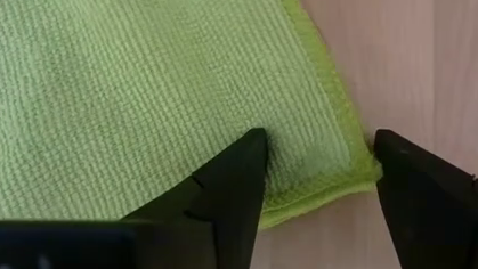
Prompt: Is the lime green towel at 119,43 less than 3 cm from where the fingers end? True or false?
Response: false

